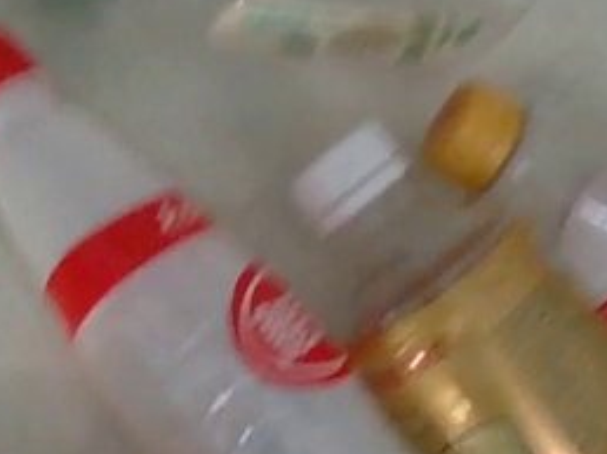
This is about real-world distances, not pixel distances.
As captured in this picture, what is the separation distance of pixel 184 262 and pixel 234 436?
0.139ft

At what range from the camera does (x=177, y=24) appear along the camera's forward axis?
0.933ft

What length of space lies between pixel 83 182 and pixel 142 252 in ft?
0.08

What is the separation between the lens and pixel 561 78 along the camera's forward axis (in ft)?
1.08

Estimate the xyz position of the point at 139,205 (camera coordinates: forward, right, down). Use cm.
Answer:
(22.4, -3.9, -0.5)

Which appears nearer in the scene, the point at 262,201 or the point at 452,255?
the point at 452,255

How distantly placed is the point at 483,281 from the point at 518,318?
0.01 metres

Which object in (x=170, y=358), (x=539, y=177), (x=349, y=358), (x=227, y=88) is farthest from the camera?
(x=539, y=177)

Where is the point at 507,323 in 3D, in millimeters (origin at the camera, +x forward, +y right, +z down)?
(225, 50, 24)

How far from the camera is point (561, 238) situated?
0.29m

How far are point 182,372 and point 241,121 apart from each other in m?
0.10

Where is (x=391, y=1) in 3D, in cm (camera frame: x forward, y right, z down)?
(26.0, 2.4, -6.1)

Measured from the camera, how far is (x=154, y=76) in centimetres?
27.8

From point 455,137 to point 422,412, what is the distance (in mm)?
80

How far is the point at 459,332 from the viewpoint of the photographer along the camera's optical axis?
0.22 metres

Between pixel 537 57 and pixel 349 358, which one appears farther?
pixel 537 57

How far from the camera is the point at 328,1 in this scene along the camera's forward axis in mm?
254

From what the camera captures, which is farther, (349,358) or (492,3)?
(492,3)

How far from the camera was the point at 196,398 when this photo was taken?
0.21 metres

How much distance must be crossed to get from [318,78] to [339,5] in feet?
0.14

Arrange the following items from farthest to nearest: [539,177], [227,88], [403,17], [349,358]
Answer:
[539,177], [227,88], [403,17], [349,358]

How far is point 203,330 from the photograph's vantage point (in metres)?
0.21

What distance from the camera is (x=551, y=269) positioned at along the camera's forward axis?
0.774 feet
